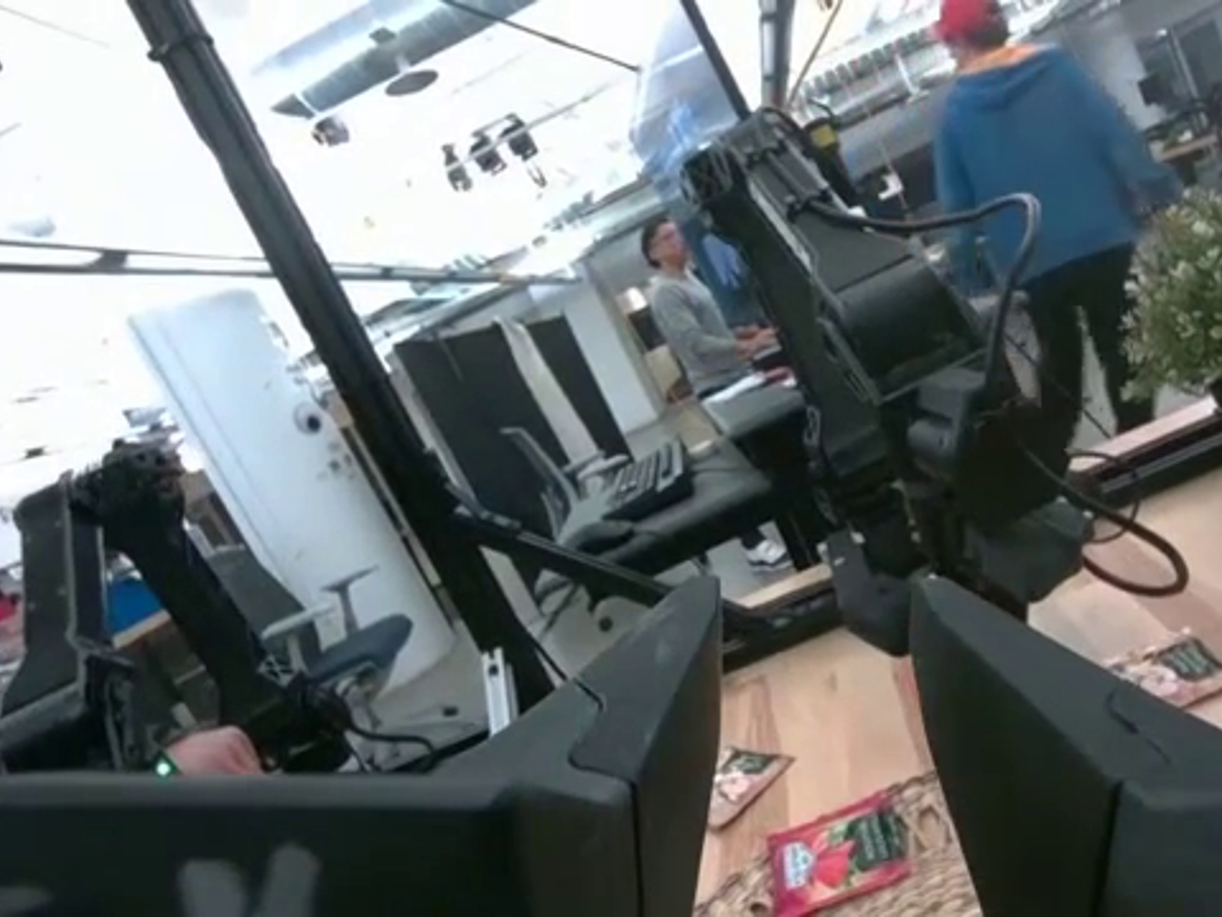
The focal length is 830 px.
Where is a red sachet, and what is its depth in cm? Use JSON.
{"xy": [841, 857], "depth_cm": 44.0}
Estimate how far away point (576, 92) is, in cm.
437.2
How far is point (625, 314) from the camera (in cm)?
454.1
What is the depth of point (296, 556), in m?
3.610
